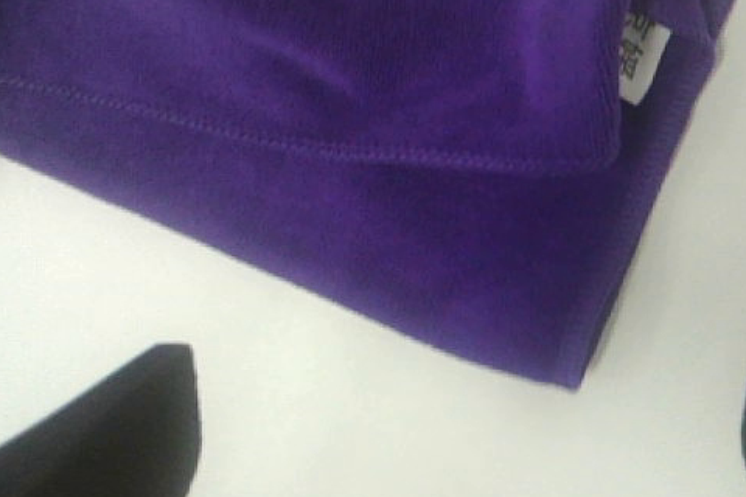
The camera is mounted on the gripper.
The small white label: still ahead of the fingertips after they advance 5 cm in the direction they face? Yes
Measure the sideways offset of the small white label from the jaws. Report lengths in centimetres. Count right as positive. 5.1
